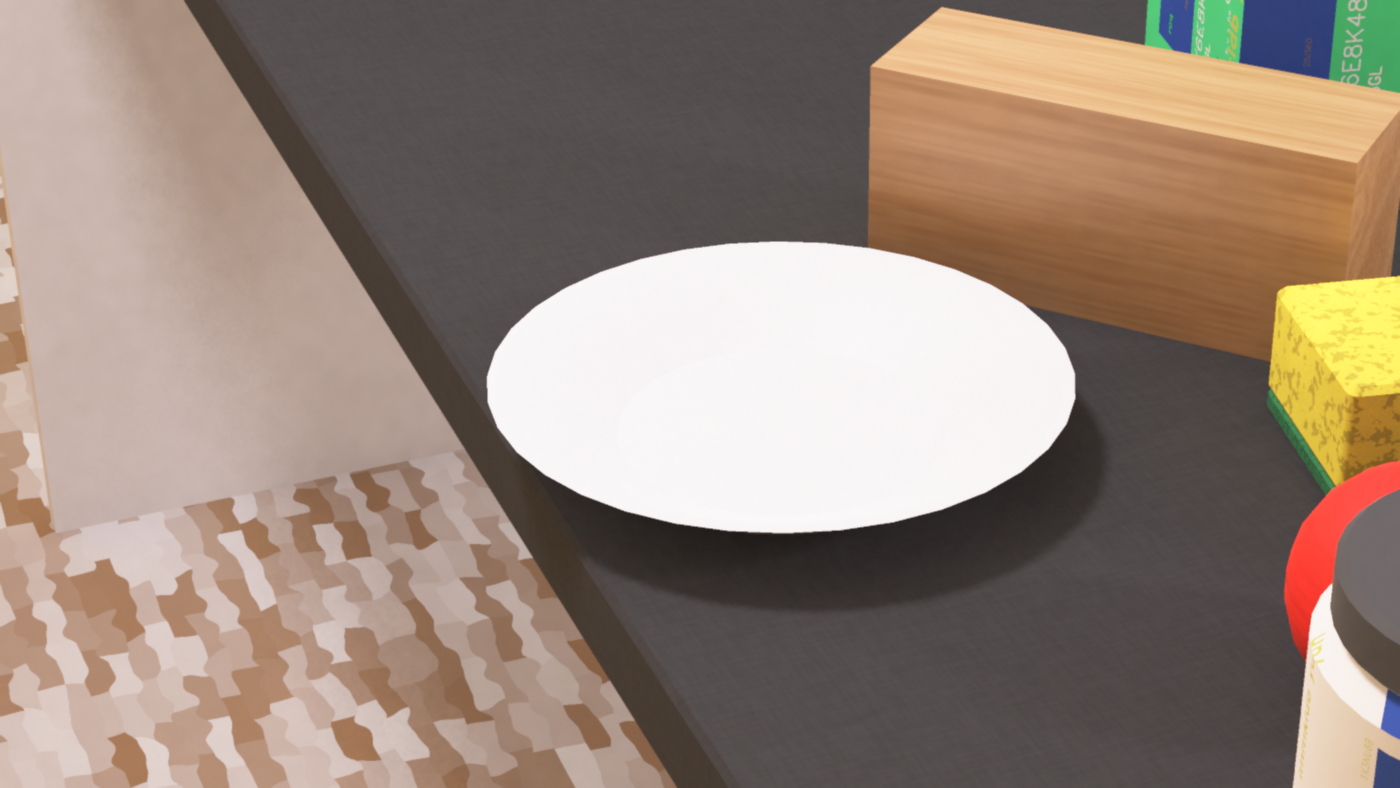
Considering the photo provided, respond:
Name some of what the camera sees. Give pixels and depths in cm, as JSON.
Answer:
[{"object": "block", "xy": [1128, 176], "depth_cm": 89.8}]

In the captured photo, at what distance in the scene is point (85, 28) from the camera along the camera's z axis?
1.933 m

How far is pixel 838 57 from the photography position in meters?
1.109

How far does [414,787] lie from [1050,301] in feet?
3.245

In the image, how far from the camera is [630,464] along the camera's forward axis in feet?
2.782

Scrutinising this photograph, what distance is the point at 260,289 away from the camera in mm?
2069

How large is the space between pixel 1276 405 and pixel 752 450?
0.155 metres

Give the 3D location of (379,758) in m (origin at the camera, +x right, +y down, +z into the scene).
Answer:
(-0.202, 0.229, 1.864)

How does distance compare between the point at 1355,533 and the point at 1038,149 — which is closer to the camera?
the point at 1355,533

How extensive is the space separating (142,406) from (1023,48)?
125.0 centimetres

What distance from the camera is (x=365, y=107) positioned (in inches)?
42.34

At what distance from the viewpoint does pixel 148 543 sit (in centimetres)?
208.6

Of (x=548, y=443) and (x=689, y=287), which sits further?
(x=689, y=287)

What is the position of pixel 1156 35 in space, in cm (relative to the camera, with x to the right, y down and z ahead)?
(16.1, -12.6, 104.4)

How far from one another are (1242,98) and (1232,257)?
0.049m

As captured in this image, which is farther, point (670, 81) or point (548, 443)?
point (670, 81)

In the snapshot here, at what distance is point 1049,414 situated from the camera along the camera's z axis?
2.745ft

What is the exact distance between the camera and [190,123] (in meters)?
1.991
